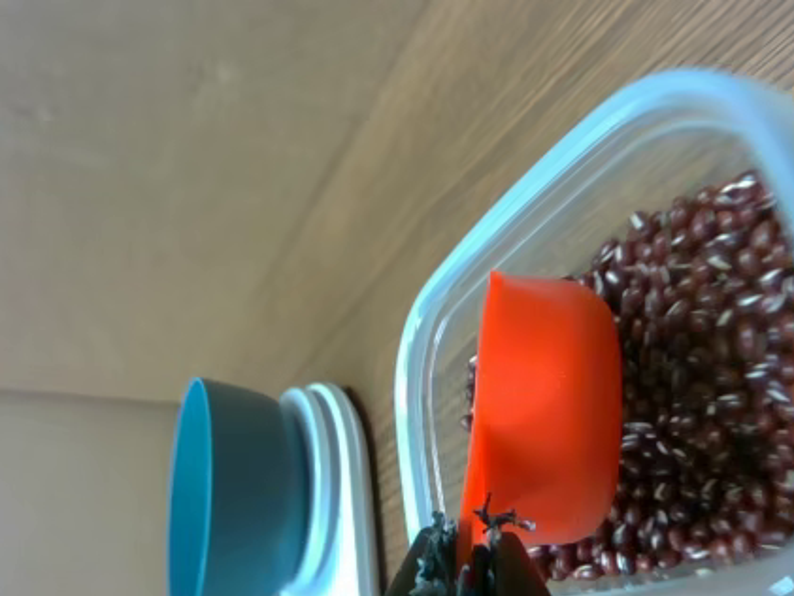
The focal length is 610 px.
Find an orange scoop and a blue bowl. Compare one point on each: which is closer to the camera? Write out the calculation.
Orange scoop: pixel (547, 387), depth ≈ 12.2 cm
Blue bowl: pixel (240, 472), depth ≈ 35.8 cm
Compare the depths: 12.2 < 35.8
Answer: orange scoop
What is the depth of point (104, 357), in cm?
89.2
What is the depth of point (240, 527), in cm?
35.2
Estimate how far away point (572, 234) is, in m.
0.178
